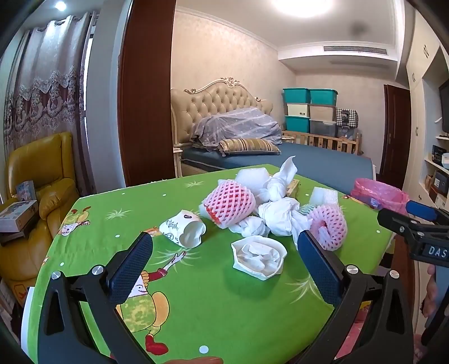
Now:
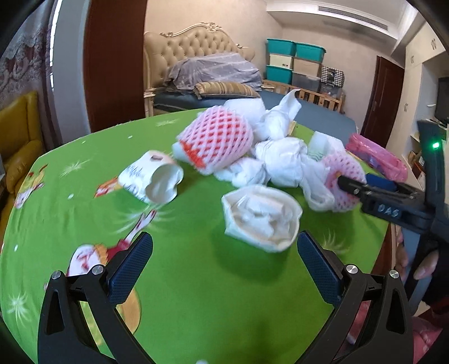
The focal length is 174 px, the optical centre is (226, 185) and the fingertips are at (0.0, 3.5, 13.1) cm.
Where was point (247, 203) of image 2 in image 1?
[249, 248]
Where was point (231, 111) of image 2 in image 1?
[238, 184]
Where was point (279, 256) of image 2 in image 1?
[269, 284]
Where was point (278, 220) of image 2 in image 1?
[268, 259]
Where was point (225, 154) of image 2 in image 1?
[234, 215]
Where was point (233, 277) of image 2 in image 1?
[234, 296]
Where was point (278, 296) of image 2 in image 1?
[265, 310]
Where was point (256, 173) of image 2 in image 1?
[257, 227]
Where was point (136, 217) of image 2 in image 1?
[171, 255]
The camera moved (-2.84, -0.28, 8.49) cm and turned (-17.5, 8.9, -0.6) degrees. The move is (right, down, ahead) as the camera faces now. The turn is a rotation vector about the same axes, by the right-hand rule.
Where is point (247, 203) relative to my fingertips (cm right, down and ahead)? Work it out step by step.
Same point in image 1: (249, 248)
Lens distortion: small
Without the rotation = (249, 248) rotated by (17.5, -8.9, 0.6) degrees = (221, 192)
Disparity in x = 221 - 247 = -26 px
Pixels from centre = 221 - 226 = -5 px
Depth = (focal length · move right - pixels from centre · move ahead) / disparity = (174 · (-2.84) - (-5) · 8.49) / (-26) = (-494.16 - (-42.45)) / (-26) = -451.71 / (-26) = 17.4 cm
Right of the camera = (x - centre x) · depth / focal length = (247 - 226) · 17.4 / 174 = 2.1 cm
Down from the camera = (y - centre y) · depth / focal length = (203 - 185) · 17.4 / 174 = 1.8 cm
Offset = (right, down, depth) - fingertips = (2.1, 1.8, 17.4) - (0.0, 3.5, 13.1) = (2.1, -1.7, 4.3) cm
Would the fingertips close on that exact spot? no
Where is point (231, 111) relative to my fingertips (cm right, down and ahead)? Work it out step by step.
Same point in image 1: (238, 184)
Lens distortion: small
Without the rotation = (238, 184) rotated by (17.5, -8.9, 0.6) degrees = (211, 129)
Disparity in x = 211 - 231 = -20 px
Pixels from centre = 211 - 226 = -15 px
Depth = (focal length · move right - pixels from centre · move ahead) / disparity = (174 · (-2.84) - (-15) · 8.49) / (-20) = (-494.16 - (-127.35)) / (-20) = -366.81 / (-20) = 18.3 cm
Right of the camera ≈ 0.6 cm
Down from the camera ≈ -8.4 cm
Offset = (right, down, depth) - fingertips = (0.6, -8.4, 18.3) - (0.0, 3.5, 13.1) = (0.6, -11.9, 5.2) cm
Would the fingertips close on that exact spot? no
